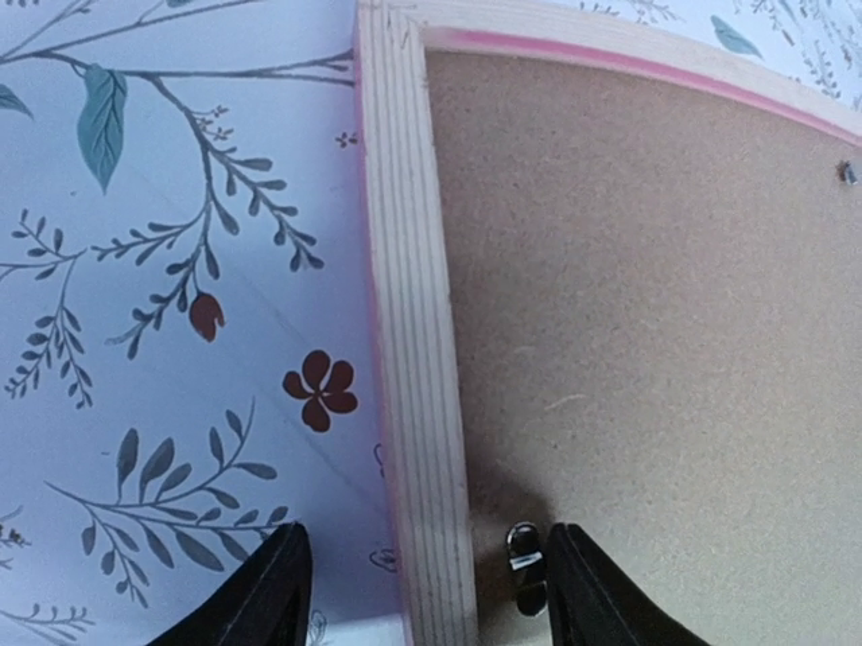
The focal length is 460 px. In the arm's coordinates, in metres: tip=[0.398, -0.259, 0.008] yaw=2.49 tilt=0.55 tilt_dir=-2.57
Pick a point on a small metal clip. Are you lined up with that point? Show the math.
Small metal clip: pixel (521, 539)
Spot straight below the gripper: (428, 548)
Gap right in the image ≈ 0.022 m
Gap up in the image ≈ 0.001 m
Image right, in the arm's axes = (cos(yaw), sin(yaw)) = (cos(2.49), sin(2.49)) = (-0.795, 0.606)
Image up, in the arm's axes = (-sin(yaw), cos(yaw)) = (-0.606, -0.795)
Move = gap right * image right + gap up * image up = 0.022 * (-0.795, 0.606) + 0.001 * (-0.606, -0.795) = (-0.018, 0.013) m
Target = tip + move = (0.398, -0.259) + (-0.018, 0.013) = (0.380, -0.246) m
Distance to move = sqrt((-0.018)^2 + 0.013^2) = 0.022 m
Lined up (within 0.02 m)? 0.022 >= 0.02, so no
